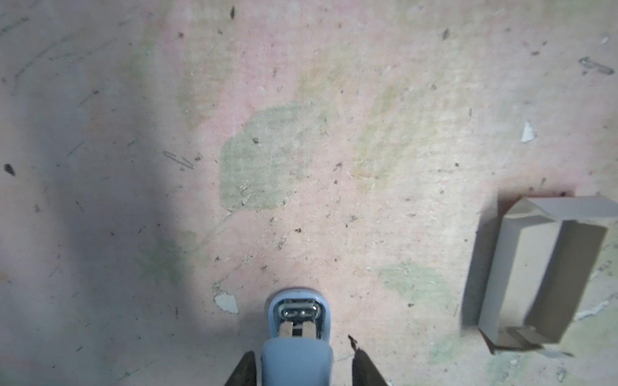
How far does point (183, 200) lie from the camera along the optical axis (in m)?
0.100

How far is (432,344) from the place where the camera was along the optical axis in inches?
4.57

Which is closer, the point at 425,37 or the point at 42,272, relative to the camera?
the point at 425,37

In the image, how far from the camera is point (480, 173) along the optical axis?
0.319 ft

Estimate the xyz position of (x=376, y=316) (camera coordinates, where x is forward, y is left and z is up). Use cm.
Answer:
(11.3, -3.2, -5.5)

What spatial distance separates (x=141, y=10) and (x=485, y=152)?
12.9cm

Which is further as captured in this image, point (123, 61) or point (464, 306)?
point (464, 306)

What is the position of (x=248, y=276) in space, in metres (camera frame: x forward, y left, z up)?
(0.108, 0.028, -0.036)

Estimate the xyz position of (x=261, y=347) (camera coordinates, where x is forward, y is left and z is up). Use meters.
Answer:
(0.117, 0.024, -0.073)

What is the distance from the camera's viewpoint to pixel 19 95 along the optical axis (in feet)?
0.299

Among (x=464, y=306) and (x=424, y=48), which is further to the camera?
(x=464, y=306)

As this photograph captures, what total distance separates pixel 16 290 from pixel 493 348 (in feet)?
0.731

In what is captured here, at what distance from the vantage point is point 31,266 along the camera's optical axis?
107 millimetres

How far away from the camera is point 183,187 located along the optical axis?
99 mm

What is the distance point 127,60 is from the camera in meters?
0.089

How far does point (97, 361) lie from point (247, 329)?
0.085 meters

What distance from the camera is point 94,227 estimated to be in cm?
10.3

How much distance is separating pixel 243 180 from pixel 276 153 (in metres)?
0.017

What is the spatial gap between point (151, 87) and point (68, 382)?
15.8 cm

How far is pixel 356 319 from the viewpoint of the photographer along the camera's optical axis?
0.370ft

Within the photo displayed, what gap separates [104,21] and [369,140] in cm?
9.7
